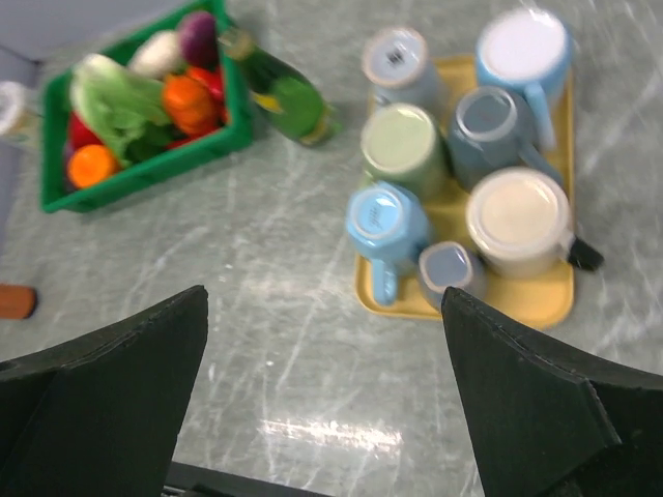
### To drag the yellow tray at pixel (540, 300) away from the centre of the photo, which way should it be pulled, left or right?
right

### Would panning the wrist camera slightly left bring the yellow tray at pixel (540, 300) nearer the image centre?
no

